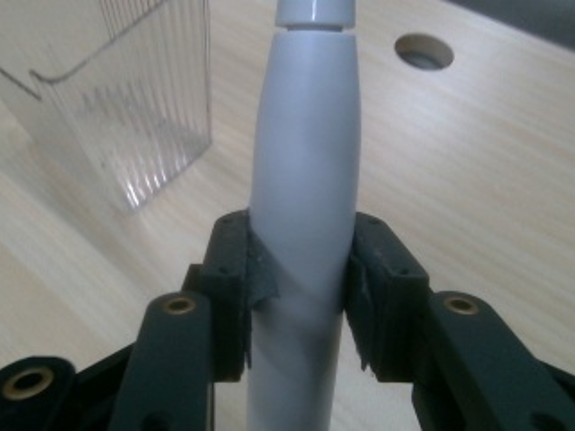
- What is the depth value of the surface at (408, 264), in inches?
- 3.1 in
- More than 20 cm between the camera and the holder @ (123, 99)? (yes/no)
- no
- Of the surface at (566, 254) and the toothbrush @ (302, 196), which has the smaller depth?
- the toothbrush @ (302, 196)
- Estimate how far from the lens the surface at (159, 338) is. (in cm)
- 5.9 cm
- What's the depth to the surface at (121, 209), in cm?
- 23.2 cm
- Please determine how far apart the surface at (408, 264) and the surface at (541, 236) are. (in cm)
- 21.4 cm
